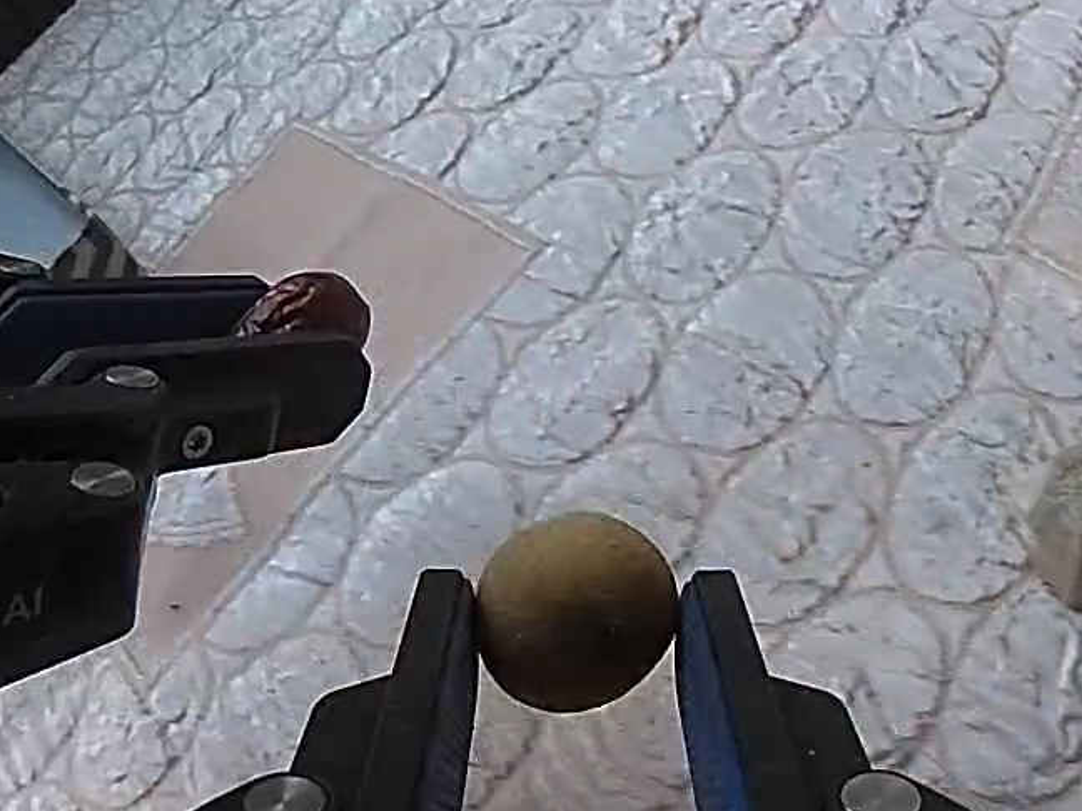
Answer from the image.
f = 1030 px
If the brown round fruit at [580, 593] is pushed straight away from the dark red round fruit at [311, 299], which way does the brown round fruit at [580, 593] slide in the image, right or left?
Right
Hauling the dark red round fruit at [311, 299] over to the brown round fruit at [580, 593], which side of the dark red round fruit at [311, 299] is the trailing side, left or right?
Left
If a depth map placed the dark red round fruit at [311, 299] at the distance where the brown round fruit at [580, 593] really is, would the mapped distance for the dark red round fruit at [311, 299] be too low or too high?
Too low
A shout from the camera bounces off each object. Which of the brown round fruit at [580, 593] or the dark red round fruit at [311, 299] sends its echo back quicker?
The brown round fruit
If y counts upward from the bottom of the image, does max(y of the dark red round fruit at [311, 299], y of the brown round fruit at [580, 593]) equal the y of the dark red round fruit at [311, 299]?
Yes
